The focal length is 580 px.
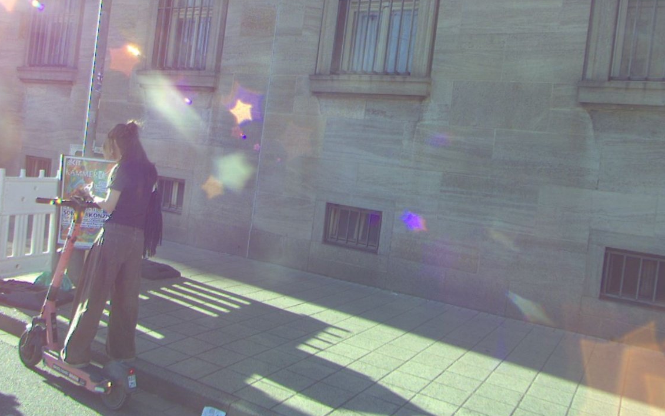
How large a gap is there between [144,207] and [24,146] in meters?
8.50

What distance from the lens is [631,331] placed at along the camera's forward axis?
612 centimetres

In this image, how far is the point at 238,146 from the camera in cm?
848

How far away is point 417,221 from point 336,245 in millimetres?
1261

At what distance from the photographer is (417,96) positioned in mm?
7103

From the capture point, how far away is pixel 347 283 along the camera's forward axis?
756 cm

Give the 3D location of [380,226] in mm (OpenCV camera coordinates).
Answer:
(608, 222, 7533)

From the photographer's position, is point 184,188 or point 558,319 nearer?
point 558,319

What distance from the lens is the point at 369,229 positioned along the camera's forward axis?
7.72 m

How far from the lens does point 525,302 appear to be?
6582mm

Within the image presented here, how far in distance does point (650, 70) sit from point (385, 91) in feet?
9.38

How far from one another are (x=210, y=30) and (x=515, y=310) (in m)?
5.86

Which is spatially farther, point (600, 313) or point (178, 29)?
point (178, 29)

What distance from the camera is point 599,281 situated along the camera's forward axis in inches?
248

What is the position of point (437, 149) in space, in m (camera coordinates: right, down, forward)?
(1.26, -0.68, 7.08)

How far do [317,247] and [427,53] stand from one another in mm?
2793

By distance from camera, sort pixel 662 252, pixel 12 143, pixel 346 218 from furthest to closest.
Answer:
pixel 12 143
pixel 346 218
pixel 662 252

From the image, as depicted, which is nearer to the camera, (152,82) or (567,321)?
(567,321)

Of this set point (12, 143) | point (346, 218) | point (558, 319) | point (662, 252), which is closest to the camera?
point (662, 252)

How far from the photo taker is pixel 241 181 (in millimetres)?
8443

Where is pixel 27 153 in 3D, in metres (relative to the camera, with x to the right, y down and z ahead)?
(-5.90, -1.01, 10.88)

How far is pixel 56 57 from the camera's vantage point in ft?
35.9

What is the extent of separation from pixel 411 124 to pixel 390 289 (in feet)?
6.55
